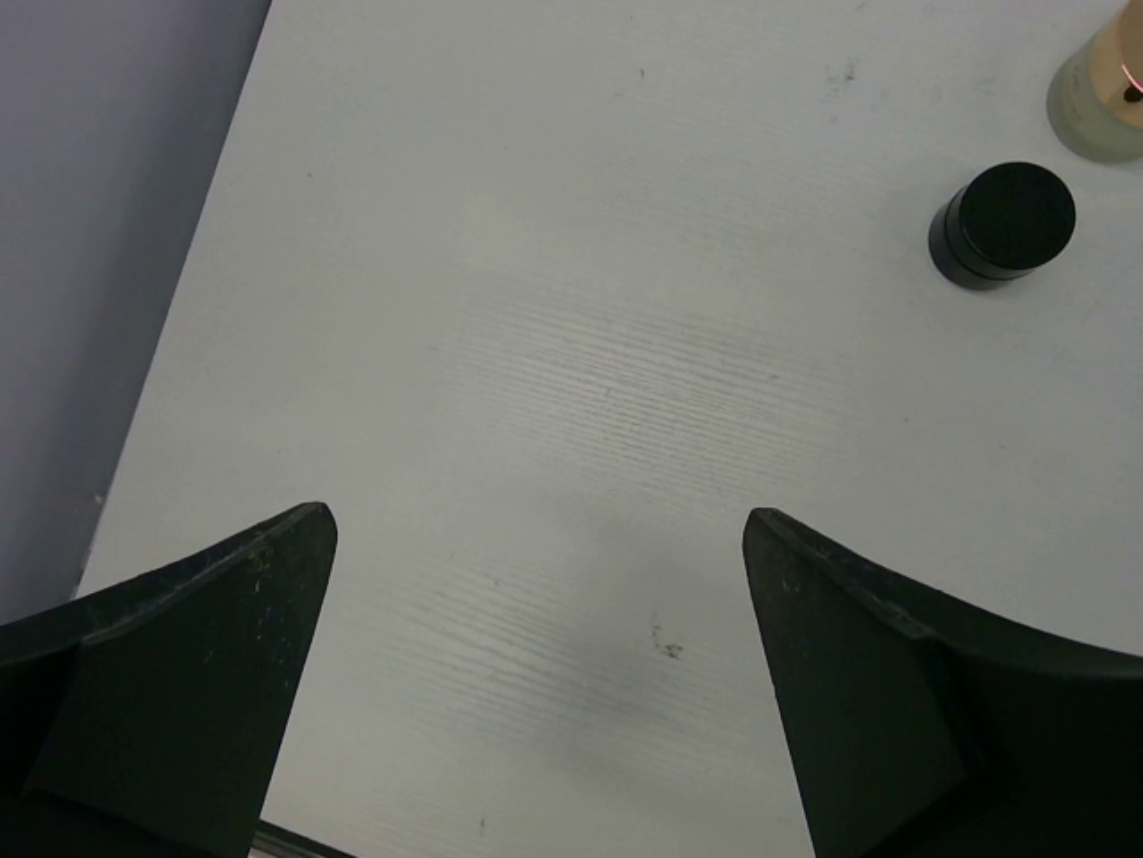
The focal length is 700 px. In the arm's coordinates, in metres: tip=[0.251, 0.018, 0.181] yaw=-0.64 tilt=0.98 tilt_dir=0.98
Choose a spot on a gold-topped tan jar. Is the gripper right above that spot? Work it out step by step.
Gold-topped tan jar: pixel (1097, 88)
Where the gripper would land: (583, 515)
Gap right in the picture: about 0.209 m
Gap up in the picture: about 0.171 m
Picture right, in the arm's axes = (cos(yaw), sin(yaw)) = (cos(-0.64), sin(-0.64)) = (0.802, -0.597)
Picture up, in the arm's axes = (-sin(yaw), cos(yaw)) = (0.597, 0.802)
Move = gap right * picture right + gap up * picture up = 0.209 * (0.802, -0.597) + 0.171 * (0.597, 0.802) = (0.270, 0.012) m
Target = tip + move = (0.251, 0.018) + (0.270, 0.012) = (0.521, 0.030) m
Length of the move = sqrt(0.270^2 + 0.012^2) = 0.270 m
Lined up (within 0.02 m)? 0.270 >= 0.02, so no
